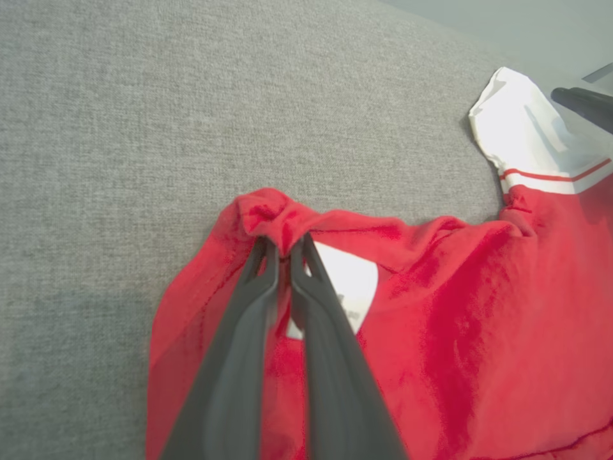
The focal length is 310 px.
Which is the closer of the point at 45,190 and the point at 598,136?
the point at 45,190

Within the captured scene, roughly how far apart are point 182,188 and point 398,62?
17.6cm

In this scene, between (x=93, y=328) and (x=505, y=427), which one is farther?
(x=505, y=427)

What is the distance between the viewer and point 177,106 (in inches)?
5.19

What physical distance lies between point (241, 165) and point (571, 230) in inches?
9.29

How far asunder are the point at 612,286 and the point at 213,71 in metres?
0.308

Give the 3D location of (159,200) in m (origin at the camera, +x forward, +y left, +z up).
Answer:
(0.119, 0.058, 0.012)

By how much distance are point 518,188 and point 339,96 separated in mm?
136

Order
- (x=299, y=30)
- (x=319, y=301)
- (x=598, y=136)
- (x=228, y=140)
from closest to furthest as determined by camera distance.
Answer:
(x=319, y=301) < (x=228, y=140) < (x=299, y=30) < (x=598, y=136)

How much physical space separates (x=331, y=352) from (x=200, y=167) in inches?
3.79

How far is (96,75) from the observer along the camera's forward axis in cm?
11.9

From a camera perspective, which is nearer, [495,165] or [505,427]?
[505,427]

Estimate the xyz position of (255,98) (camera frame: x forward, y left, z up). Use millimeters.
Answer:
(152, 25, 66)

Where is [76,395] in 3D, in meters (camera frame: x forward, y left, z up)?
(0.094, 0.075, -0.054)

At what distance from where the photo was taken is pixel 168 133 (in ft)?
0.416

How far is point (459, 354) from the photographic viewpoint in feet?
0.510

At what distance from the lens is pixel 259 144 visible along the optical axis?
0.477 feet

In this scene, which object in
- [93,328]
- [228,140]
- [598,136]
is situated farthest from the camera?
[598,136]

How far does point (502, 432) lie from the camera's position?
0.531ft

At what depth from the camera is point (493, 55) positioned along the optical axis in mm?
294

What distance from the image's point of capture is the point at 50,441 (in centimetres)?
8.8

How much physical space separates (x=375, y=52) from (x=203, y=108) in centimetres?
13.3

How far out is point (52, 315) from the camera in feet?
0.311
